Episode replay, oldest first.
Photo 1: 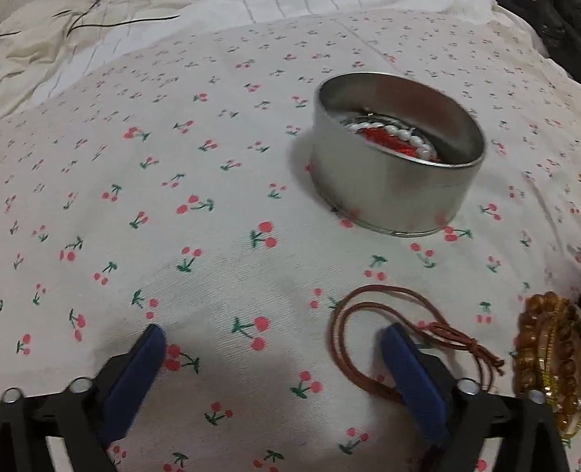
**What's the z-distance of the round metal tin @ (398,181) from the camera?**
114 mm

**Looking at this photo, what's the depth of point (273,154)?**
168 mm

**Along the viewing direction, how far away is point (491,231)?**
137 mm

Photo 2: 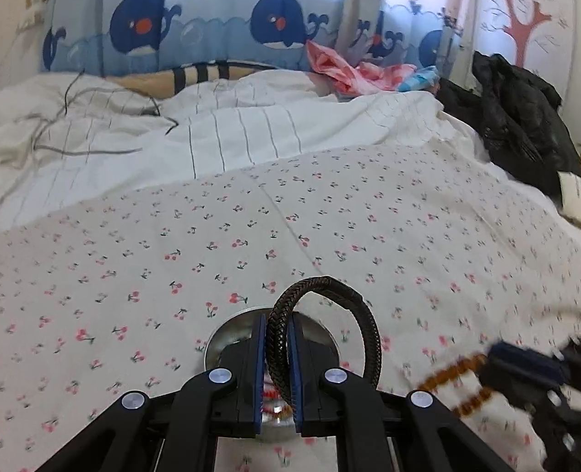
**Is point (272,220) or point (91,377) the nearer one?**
Point (91,377)

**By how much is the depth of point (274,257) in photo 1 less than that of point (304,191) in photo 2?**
286 mm

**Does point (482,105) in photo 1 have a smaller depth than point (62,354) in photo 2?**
No

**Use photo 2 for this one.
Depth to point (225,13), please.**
697 mm

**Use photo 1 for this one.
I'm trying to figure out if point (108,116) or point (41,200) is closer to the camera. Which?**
Point (41,200)

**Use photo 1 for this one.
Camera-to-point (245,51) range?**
256 mm

